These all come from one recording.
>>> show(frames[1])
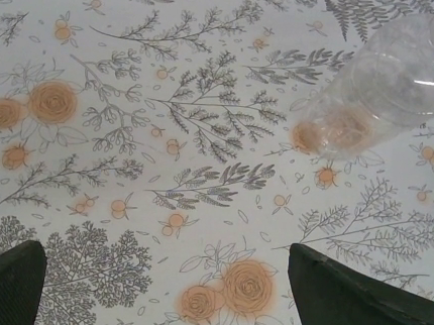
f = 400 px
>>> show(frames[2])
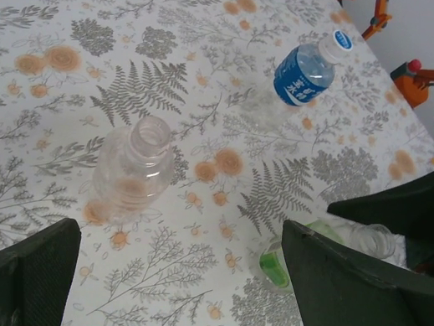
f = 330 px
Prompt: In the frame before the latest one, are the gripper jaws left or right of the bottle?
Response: left

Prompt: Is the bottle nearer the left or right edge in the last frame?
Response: left

